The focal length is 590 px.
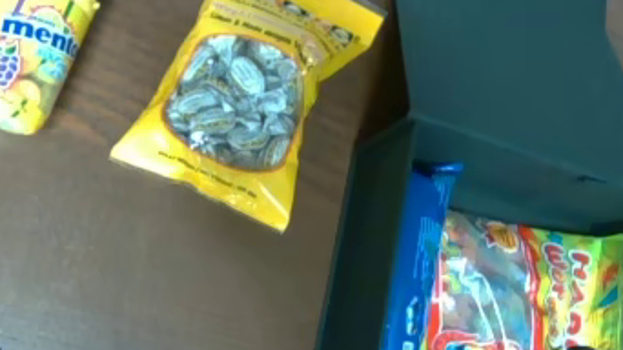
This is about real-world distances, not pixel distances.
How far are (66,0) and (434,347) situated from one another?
11.72 inches

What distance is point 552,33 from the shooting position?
0.459 meters

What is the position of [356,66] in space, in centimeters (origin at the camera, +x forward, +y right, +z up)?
(42.2, 3.1, 7.7)

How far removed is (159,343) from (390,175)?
16.7 centimetres

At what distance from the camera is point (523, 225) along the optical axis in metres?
0.434

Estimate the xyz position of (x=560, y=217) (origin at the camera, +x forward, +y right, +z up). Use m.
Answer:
(0.436, 0.178, -0.031)

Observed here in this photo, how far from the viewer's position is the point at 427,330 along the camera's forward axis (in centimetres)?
37.8

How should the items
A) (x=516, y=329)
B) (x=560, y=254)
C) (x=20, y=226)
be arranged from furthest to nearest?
(x=560, y=254)
(x=516, y=329)
(x=20, y=226)

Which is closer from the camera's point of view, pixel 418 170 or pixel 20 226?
pixel 20 226

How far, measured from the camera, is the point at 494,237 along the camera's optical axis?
0.408 meters

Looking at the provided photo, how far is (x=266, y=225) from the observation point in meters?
0.377

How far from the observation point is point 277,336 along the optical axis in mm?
366

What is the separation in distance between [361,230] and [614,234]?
0.195m

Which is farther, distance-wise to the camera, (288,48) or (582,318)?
(582,318)

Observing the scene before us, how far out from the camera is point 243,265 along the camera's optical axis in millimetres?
368

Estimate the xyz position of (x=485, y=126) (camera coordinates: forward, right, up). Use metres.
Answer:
(0.354, 0.102, 0.029)

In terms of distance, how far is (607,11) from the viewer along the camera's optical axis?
0.514 metres

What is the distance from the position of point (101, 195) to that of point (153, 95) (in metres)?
0.071

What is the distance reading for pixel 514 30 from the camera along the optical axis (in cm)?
44.0

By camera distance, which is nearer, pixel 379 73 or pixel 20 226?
pixel 20 226

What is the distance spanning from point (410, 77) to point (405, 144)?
0.044 m

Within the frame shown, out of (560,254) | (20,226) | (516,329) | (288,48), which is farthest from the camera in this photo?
(560,254)

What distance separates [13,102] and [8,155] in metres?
0.054
